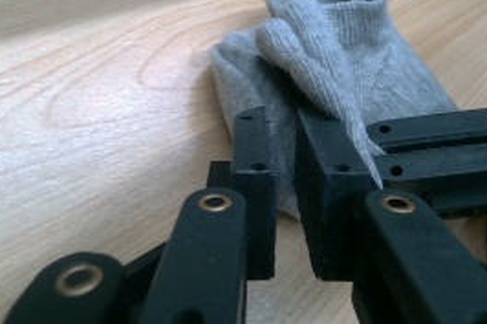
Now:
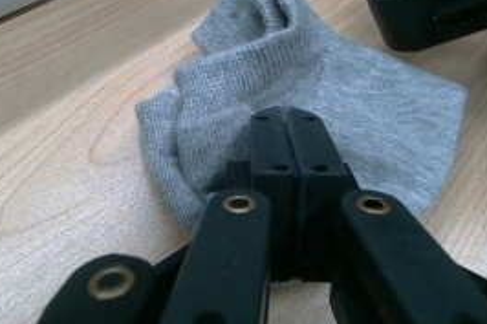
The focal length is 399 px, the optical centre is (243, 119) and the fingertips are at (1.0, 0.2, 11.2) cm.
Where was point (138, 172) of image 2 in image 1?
[182, 104]
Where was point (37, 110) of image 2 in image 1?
[89, 20]
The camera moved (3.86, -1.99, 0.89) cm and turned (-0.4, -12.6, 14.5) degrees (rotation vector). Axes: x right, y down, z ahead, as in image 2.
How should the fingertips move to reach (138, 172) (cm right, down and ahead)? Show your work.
Match in image 1: (182, 104)
Lens distortion: small
With the camera's turn undone = (182, 104) rotated by (0.4, 12.6, -14.5) degrees = (267, 106)
Parallax in x = 267 - 138 = 129 px
Pixels from centre = 267 - 243 = 24 px
Depth = (focal length × move right - pixels from centre × move ahead) / parallax = (399 × 3.86 - 24 × 0.89) / 129 = (1540.14 - 21.36) / 129 = 1518.78 / 129 = 11.8 cm
Right of the camera = (x - centre x) × depth / focal length = (138 - 243) × 11.8 / 399 = -3.1 cm
Down from the camera = (y - centre y) × depth / focal length = (172 - 119) × 11.8 / 399 = 1.6 cm
Offset = (right, down, depth) - fingertips = (-3.1, 1.6, 11.8) - (1.0, 0.2, 11.2) = (-4.1, 1.4, 0.6) cm
If I closed now, would that point be between the fingertips? maybe
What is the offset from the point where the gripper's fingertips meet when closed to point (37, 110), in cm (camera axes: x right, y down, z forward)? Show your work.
Match in image 1: (89, 20)
Lens distortion: small
With the camera's turn undone = (89, 20) rotated by (0.4, 12.6, -14.5) degrees = (164, 52)
Parallax in x = 164 - 37 = 127 px
Pixels from centre = 164 - 243 = -79 px
Depth = (focal length × move right - pixels from centre × move ahead) / parallax = (399 × 3.86 - (-79) × 0.89) / 127 = (1540.14 - (-70.31)) / 127 = 1610.45 / 127 = 12.7 cm
Right of the camera = (x - centre x) × depth / focal length = (37 - 243) × 12.7 / 399 = -6.6 cm
Down from the camera = (y - centre y) × depth / focal length = (110 - 119) × 12.7 / 399 = -0.3 cm
Offset = (right, down, depth) - fingertips = (-6.6, -0.3, 12.7) - (1.0, 0.2, 11.2) = (-7.6, -0.5, 1.5) cm
If I closed now, would that point be between the fingertips? no
